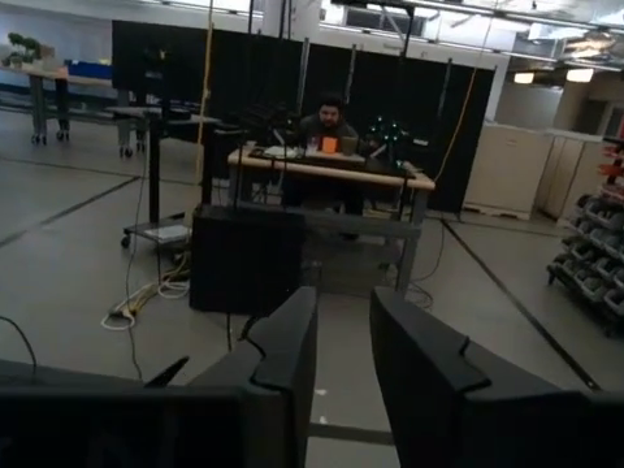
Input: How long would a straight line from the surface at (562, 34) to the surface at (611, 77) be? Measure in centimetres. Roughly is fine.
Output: That's roughly 87 centimetres.
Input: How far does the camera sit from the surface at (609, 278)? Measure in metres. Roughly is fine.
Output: Its depth is about 3.58 metres.
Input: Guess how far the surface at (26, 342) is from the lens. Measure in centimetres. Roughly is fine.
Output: Depth: 204 centimetres.
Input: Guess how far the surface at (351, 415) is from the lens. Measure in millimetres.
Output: About 1940 millimetres from the camera.
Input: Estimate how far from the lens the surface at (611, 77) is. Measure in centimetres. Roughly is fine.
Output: About 554 centimetres.
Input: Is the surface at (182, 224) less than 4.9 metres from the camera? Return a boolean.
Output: True
